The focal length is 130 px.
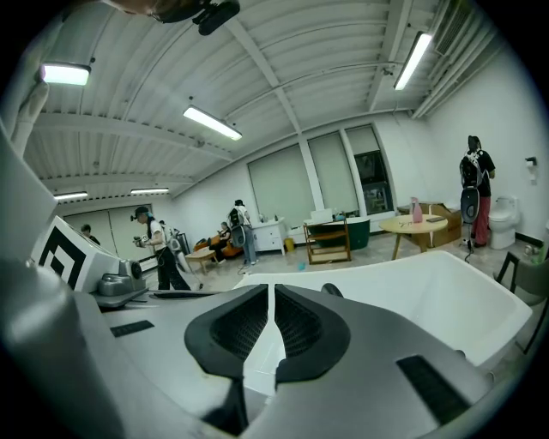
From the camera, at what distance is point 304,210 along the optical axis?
305.7cm

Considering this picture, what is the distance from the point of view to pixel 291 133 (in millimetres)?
2539

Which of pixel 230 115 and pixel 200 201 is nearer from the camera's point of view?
pixel 230 115

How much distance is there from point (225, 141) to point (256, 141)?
0.74 metres

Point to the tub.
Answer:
[445,287]

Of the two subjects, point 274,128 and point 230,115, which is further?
point 274,128

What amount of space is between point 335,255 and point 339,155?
2201 mm

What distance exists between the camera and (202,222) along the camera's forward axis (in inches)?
162.68

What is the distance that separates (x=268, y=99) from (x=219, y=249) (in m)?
3.35

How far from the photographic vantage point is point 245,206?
344.9 centimetres

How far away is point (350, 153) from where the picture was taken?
7.918ft

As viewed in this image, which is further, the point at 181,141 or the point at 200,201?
the point at 200,201

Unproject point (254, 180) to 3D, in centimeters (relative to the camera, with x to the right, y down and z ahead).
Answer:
(-51.6, -108.0, 333.6)

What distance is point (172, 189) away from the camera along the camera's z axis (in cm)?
416.0

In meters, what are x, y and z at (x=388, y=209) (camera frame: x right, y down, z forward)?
(2.593, -0.266, 2.398)

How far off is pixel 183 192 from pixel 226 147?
289.0 cm

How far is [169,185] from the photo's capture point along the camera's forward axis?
3675mm

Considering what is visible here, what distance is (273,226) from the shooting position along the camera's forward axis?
2786 millimetres
